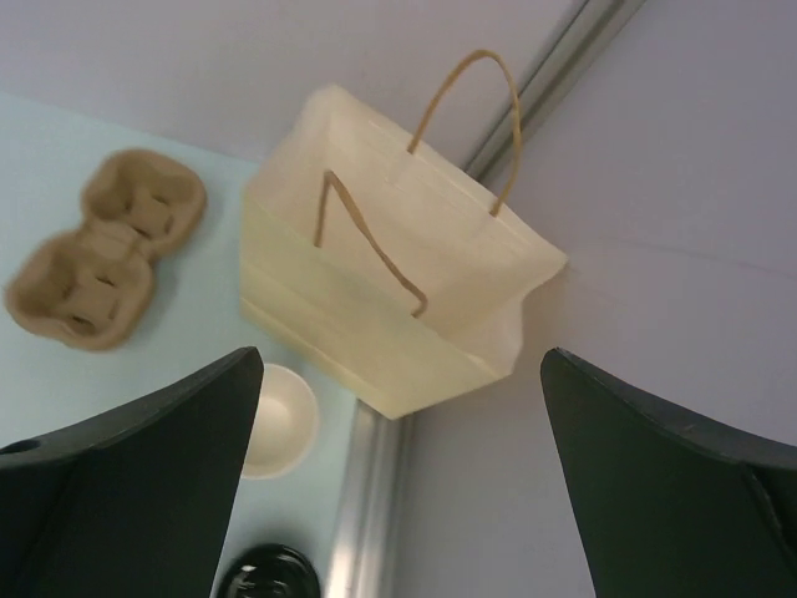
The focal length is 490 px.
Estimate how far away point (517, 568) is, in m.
0.311
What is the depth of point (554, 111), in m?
0.417
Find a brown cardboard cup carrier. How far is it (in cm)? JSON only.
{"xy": [81, 293], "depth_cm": 47.1}
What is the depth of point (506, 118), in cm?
46.4
